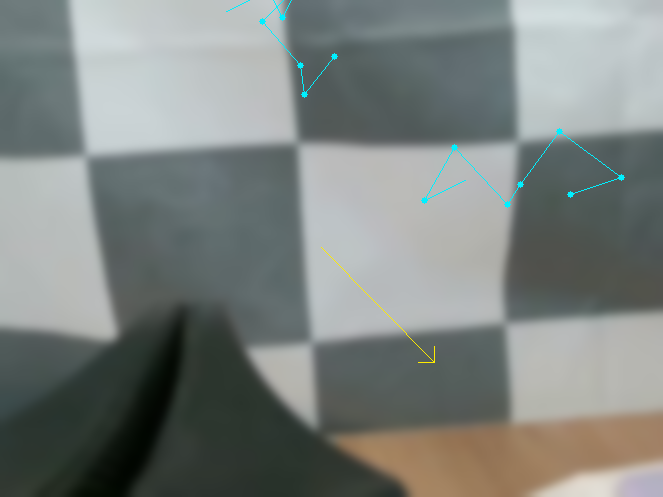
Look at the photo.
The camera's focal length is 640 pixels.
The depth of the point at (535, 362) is 53.2 cm.
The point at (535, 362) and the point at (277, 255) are 22.4 cm apart.
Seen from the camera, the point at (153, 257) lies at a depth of 47.9 cm.
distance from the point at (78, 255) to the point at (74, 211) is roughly 3.6 cm
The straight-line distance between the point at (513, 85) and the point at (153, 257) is 28.9 cm.
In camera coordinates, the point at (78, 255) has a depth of 47.5 cm.
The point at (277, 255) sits 49.0 cm from the camera.
